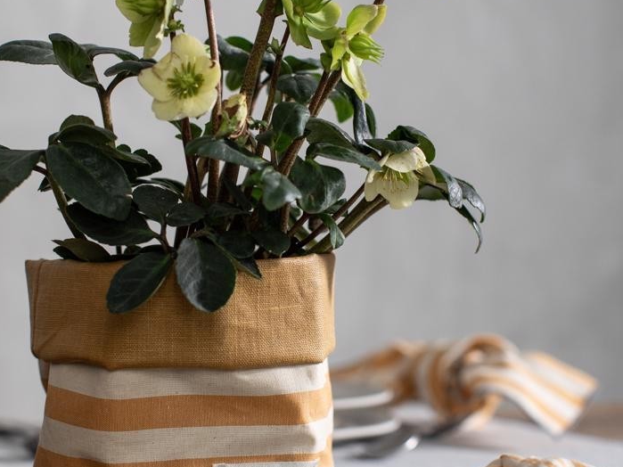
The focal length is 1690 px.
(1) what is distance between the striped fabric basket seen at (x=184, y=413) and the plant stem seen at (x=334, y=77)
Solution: Roughly 18.0 centimetres.
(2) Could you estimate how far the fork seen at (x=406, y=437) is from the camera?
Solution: Its depth is about 113.5 centimetres.
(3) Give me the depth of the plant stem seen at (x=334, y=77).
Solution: 83.1 centimetres or so.
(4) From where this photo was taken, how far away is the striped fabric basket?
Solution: Approximately 80.7 centimetres.
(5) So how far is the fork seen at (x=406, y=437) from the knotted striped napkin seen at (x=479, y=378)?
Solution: Around 12.5 centimetres, point to point.
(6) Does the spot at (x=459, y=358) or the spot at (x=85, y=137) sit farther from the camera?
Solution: The spot at (x=459, y=358) is deeper.
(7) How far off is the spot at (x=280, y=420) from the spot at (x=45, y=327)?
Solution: Around 12.3 centimetres.
